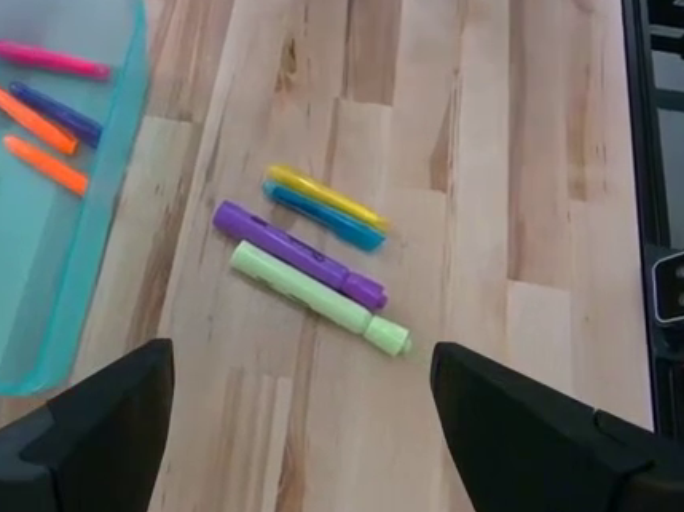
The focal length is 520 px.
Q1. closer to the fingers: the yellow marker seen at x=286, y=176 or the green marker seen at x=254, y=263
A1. Looks like the green marker.

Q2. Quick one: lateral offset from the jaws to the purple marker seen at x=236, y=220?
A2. Just about 3.0cm to the left.

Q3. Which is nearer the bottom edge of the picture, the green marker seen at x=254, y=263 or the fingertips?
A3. The fingertips are closer to the bottom edge than the green marker seen at x=254, y=263.

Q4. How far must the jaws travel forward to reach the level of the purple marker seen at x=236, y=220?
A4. 22.7cm in the pointing direction.

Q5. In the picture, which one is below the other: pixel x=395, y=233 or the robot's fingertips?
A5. The robot's fingertips appear below pixel x=395, y=233 in the picture.

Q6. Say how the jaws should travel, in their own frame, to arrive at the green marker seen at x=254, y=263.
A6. Go 1.9cm to the left, 4.6cm down and 21.0cm forward.

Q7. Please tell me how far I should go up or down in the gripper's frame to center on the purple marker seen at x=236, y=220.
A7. Move the gripper 2.3cm down.

